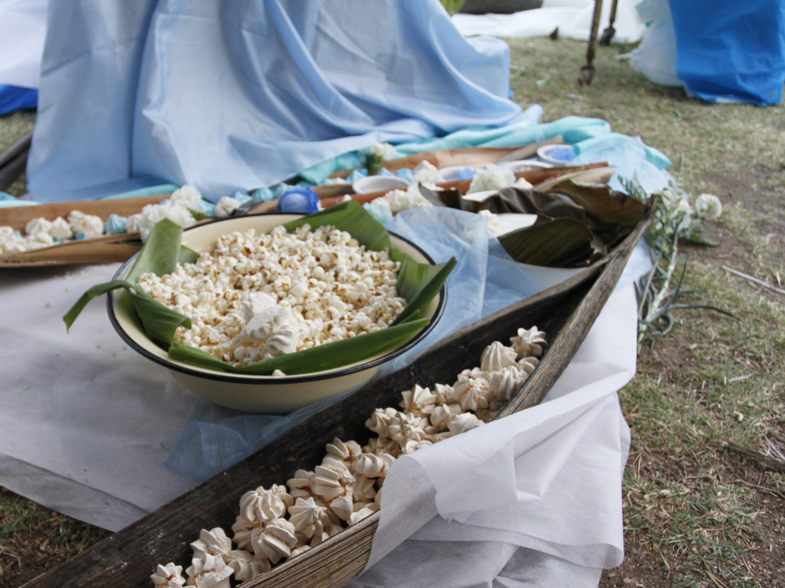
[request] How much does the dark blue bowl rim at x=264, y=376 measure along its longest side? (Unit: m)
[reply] 0.325 m.
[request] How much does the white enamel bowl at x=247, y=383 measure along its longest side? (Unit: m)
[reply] 0.337 m.
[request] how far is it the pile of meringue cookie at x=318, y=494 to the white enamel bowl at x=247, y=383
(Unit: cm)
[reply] 13.6 cm.
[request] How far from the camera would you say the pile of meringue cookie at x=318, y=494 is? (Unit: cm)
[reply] 78.4 cm.
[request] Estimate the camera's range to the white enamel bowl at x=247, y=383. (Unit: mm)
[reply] 837 mm.
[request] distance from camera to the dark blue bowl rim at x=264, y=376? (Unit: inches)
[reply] 32.9 in.
